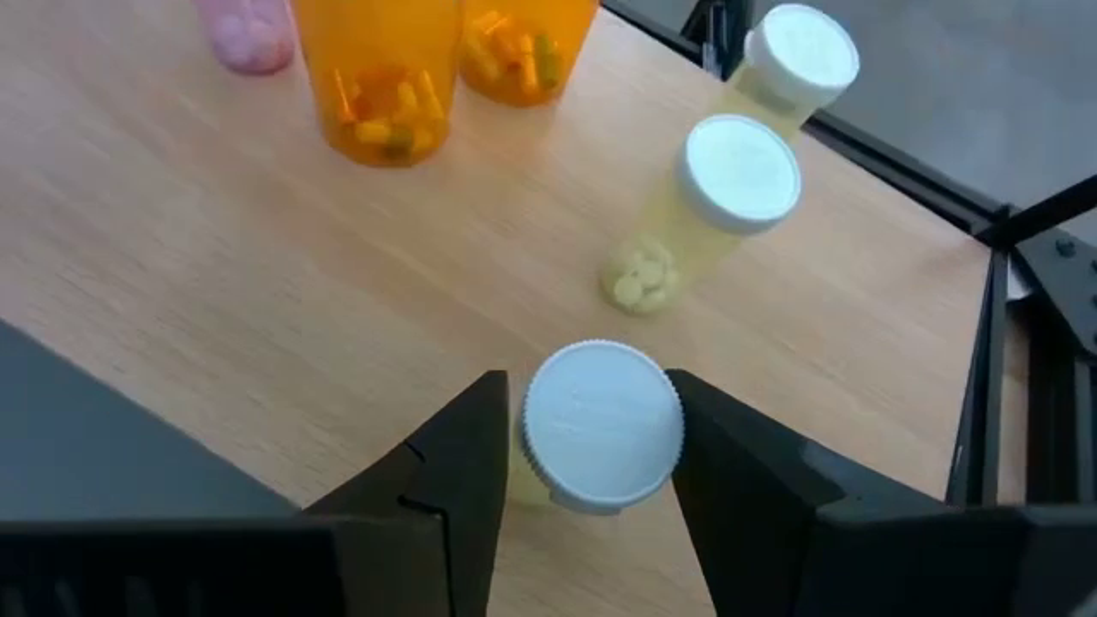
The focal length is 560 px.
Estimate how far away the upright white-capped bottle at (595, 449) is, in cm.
9.1
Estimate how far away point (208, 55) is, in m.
0.164
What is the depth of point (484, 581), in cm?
8.0
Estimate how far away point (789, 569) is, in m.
0.066
